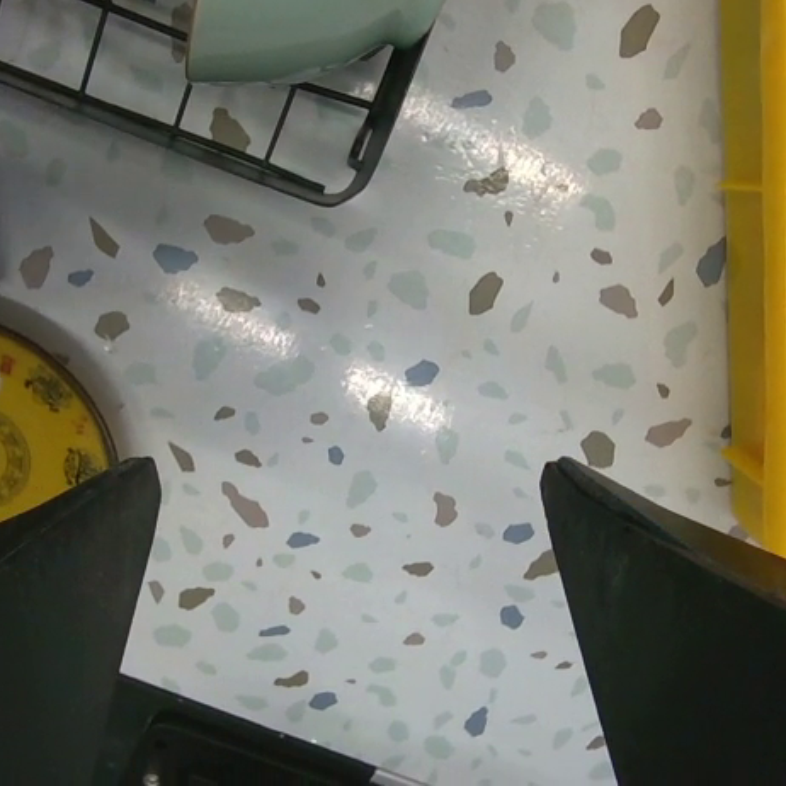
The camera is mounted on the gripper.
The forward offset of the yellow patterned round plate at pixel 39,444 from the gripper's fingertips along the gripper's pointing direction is 10 cm.
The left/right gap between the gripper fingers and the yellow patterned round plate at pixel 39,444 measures 15 cm left.
